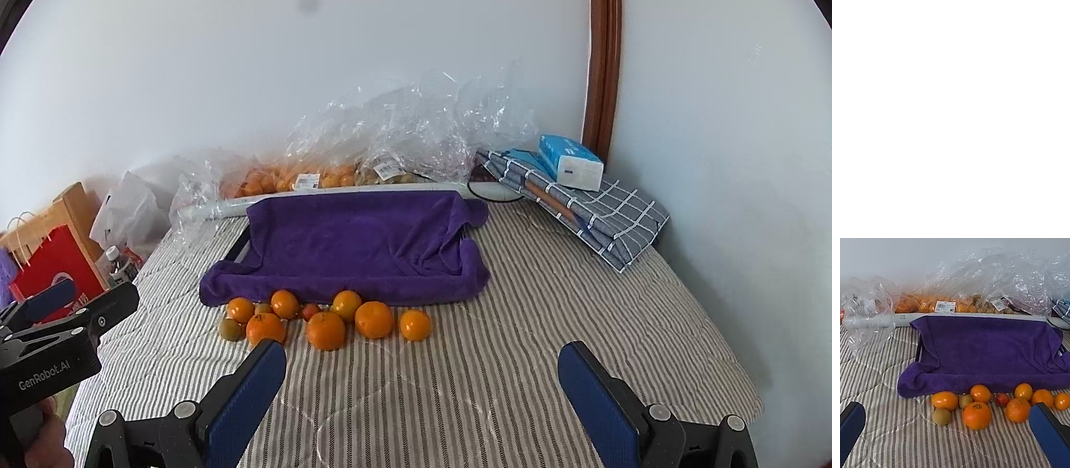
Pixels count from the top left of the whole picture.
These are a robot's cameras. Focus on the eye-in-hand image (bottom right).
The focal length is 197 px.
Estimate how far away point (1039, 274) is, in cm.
49.1
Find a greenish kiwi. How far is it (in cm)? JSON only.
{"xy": [941, 416], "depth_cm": 28.1}
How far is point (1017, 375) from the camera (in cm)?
32.4
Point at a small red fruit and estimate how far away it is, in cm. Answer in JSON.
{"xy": [1002, 399], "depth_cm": 30.4}
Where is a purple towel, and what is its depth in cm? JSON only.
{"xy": [992, 349], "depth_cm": 43.1}
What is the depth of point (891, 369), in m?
0.381
